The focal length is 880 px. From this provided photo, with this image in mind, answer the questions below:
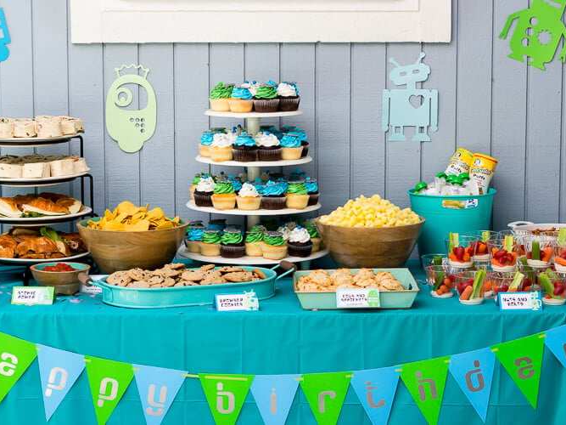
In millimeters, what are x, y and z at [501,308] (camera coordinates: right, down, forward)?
(803, 353, 3232)

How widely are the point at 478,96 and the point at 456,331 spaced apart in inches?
55.7

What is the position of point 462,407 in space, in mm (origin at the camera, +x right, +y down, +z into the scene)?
(650, 704, 3184)

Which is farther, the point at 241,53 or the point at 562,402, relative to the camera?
the point at 241,53

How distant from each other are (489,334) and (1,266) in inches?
85.4

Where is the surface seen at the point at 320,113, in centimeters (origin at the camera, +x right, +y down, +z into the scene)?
(18, -47, 417)

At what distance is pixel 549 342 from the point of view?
3175 mm

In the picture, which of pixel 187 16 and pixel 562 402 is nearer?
pixel 562 402

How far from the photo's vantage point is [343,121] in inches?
164

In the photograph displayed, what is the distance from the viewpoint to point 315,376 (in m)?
3.13

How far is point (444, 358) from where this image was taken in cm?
314

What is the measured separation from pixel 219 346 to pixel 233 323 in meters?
0.10

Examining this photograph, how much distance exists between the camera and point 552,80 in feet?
13.7

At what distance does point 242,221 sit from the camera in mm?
4244

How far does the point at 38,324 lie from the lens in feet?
10.5

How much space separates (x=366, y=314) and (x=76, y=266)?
1212 millimetres

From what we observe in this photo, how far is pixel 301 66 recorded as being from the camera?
413cm

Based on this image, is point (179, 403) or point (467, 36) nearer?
point (179, 403)

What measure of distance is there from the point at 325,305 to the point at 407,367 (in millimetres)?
369

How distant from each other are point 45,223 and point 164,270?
0.63 metres

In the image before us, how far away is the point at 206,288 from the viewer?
3.29m
